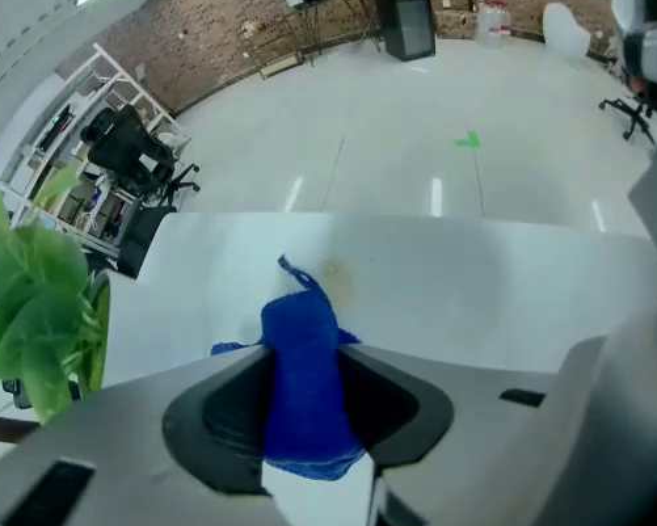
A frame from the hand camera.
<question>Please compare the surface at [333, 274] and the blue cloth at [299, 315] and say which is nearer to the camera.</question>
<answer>the blue cloth at [299, 315]</answer>
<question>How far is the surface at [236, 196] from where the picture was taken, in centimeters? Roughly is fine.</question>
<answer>~136 cm</answer>
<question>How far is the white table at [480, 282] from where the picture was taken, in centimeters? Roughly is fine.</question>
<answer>~11 cm</answer>
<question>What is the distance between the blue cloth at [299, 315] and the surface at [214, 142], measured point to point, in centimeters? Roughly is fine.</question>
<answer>~262 cm</answer>
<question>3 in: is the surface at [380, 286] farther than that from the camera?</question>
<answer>yes</answer>
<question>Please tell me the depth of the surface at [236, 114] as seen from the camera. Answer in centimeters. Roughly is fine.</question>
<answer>~193 cm</answer>
